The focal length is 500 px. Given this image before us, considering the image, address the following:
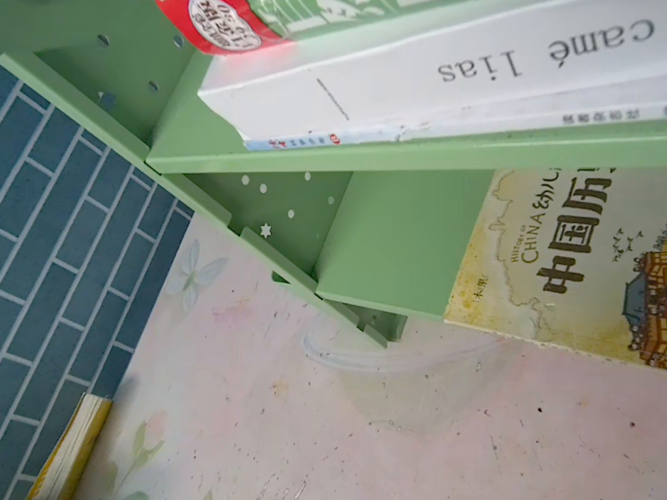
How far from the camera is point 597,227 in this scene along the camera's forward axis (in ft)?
0.868

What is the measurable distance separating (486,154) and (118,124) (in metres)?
0.191

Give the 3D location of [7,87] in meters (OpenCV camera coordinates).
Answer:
(-0.400, -0.185, 0.657)

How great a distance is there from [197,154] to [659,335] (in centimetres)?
22.6

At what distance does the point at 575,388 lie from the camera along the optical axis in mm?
354

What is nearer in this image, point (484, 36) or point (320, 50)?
point (484, 36)

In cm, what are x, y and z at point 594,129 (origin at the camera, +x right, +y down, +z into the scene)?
(6.5, -2.7, 12.3)

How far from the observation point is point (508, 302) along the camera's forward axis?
27.3 cm

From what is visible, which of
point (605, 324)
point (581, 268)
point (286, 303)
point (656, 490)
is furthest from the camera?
point (286, 303)

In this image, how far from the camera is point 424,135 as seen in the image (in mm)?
154

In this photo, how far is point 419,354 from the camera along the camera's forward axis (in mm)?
443

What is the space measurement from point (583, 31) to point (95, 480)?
0.700 m

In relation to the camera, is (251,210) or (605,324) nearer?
(605,324)

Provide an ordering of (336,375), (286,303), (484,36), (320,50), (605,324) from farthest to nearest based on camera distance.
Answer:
(286,303), (336,375), (605,324), (320,50), (484,36)

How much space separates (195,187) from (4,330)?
499 mm

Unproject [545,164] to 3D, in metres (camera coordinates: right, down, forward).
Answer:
(0.058, -0.021, 0.136)

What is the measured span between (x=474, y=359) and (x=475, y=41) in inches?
12.88

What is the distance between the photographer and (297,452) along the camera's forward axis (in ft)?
1.543

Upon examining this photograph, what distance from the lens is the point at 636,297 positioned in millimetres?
235

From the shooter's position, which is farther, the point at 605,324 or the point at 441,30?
the point at 605,324

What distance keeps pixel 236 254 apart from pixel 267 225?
33.5 cm

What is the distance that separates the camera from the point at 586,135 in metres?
0.124

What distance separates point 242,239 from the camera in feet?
1.058
